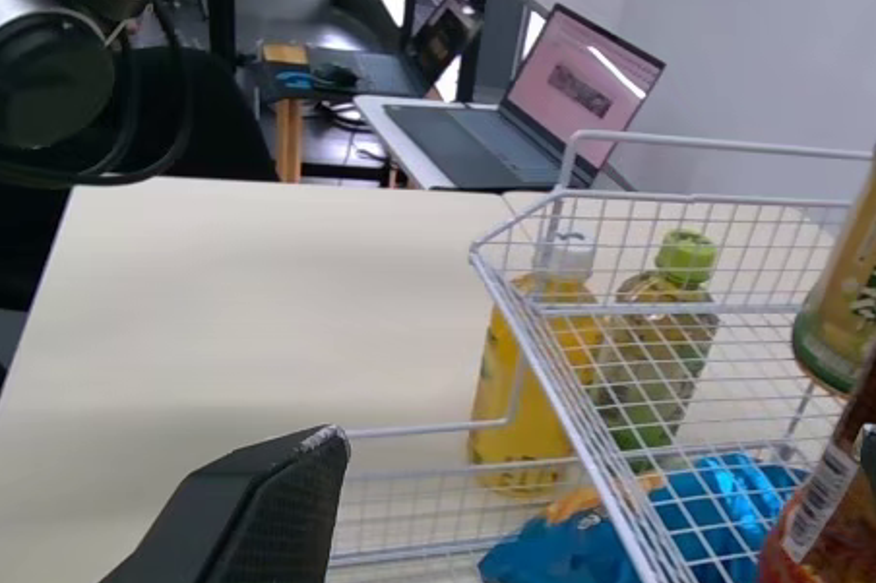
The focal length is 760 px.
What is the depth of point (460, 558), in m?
0.387
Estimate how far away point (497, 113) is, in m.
1.350
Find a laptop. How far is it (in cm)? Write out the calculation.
Location: (582, 80)
Opposite edges: (438, 166), (636, 48)
Apparent span = sqrt((636 - 438)**2 + (166 - 48)**2) = 230 px
Physical span ~ 35.9 cm
Distance from the camera = focal length * physical span / apparent span = 760 * 35.9 / 230 = 118.6 cm
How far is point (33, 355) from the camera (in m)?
0.448
